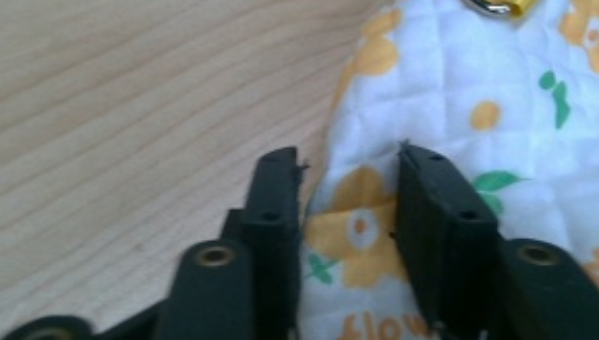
Query: Depth estimate for the cloth located at (525,150), please. Report lengths in cm. Reply in plain English.
Result: The z-distance from the camera to the cloth located at (525,150) is 8.8 centimetres.
Query: Could you estimate how far the spot at pixel (162,108) is from the camera, in cm? Reply in plain English.
Result: From the lens, the spot at pixel (162,108) is about 15.0 centimetres away.
Query: Estimate depth: the spot at pixel (423,152). Report lengths in cm. Reply in plain English.
Result: The spot at pixel (423,152) is at a depth of 8.7 centimetres.
Query: The spot at pixel (508,312) or the spot at pixel (270,121): which one is nearer the camera? Reply in plain English.
Result: The nearer to the camera, of the spot at pixel (508,312) and the spot at pixel (270,121), is the spot at pixel (508,312).
Query: Give the depth of the spot at pixel (237,123) relative to the camera. Report lengths in cm. Reply in plain English.
Result: The image puts the spot at pixel (237,123) at a depth of 15.3 centimetres.
